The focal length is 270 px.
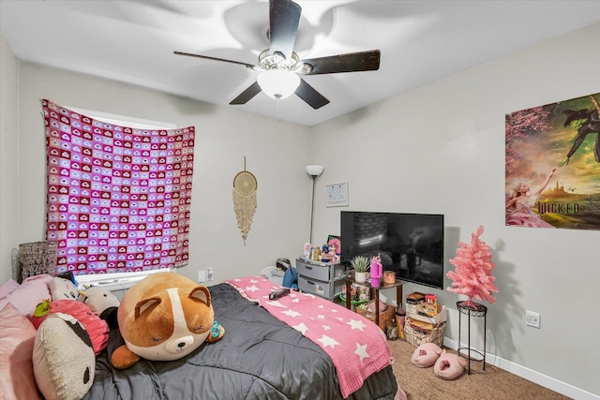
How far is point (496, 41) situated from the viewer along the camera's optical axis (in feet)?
6.79

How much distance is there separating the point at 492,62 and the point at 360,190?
1786mm

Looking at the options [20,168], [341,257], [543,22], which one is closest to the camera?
[543,22]

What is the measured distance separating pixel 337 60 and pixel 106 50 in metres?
1.88

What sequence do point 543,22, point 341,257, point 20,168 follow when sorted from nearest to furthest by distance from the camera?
point 543,22
point 20,168
point 341,257

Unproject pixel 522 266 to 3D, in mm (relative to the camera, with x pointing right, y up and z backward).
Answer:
(1764, -527, -2148)

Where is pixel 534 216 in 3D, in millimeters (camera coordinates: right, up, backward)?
(1808, -130, -2088)

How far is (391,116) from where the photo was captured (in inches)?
122

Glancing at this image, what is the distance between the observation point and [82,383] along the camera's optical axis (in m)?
1.00

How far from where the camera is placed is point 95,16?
1800 millimetres

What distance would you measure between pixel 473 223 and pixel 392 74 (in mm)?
1561

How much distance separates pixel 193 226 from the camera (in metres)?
3.18

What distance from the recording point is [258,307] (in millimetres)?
1973

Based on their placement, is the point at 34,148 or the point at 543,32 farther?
the point at 34,148

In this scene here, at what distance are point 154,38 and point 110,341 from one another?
206 centimetres

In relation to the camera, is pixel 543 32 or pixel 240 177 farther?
pixel 240 177

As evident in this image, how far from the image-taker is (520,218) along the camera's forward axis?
2154mm

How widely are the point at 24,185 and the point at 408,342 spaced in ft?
12.3

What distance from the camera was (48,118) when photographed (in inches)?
93.0

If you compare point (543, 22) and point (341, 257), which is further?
point (341, 257)

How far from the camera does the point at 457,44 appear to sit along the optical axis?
2.11 meters

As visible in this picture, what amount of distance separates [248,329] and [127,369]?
627 millimetres

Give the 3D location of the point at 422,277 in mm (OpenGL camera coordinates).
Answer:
(1136, -723, -2520)
